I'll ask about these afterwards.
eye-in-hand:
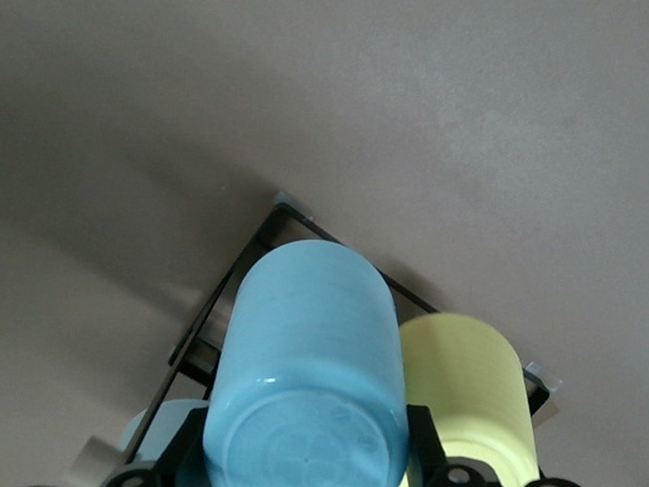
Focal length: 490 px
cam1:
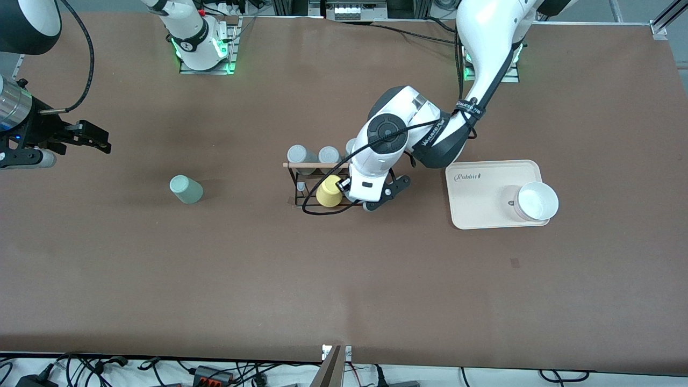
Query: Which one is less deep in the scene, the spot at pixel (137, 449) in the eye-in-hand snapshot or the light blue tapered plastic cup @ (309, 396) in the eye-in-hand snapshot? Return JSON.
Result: {"answer": "light blue tapered plastic cup @ (309, 396) in the eye-in-hand snapshot"}
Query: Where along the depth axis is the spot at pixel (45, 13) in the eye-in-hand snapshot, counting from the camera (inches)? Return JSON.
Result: {"answer_in": 11}
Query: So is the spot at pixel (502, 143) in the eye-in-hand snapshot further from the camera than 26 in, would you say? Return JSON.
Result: {"answer": false}
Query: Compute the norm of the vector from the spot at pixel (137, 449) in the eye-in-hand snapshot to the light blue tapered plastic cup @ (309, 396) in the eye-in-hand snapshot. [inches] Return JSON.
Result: {"answer_in": 5}
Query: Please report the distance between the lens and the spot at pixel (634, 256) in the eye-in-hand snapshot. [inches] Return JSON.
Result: {"answer_in": 12}
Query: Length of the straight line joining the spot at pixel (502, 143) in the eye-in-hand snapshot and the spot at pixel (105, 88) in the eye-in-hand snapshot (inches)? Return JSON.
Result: {"answer_in": 9}
